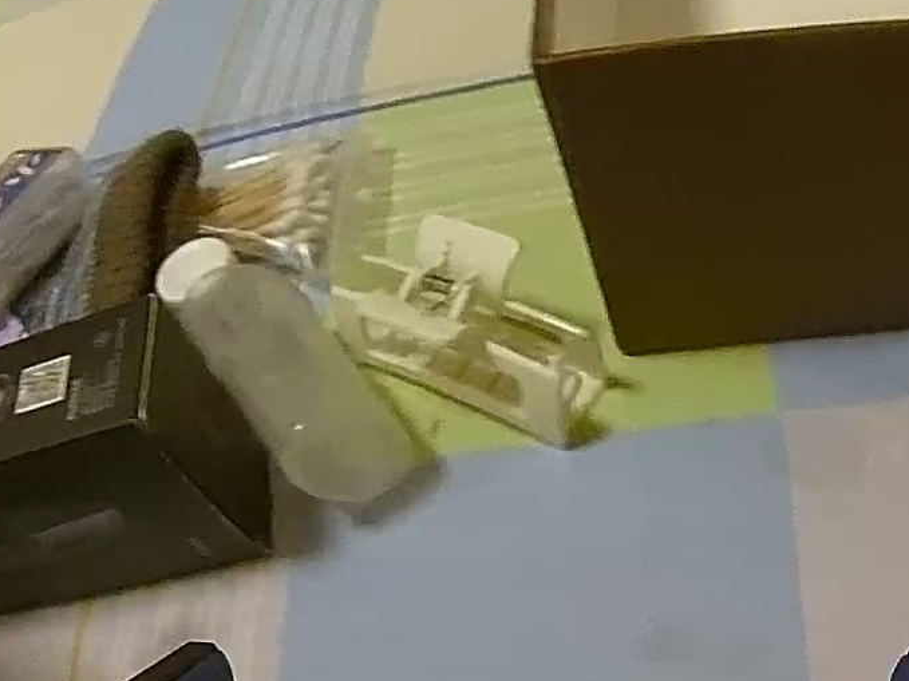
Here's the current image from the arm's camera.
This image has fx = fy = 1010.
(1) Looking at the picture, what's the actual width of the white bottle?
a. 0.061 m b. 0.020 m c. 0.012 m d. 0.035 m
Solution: d
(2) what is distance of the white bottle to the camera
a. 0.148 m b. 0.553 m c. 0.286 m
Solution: c
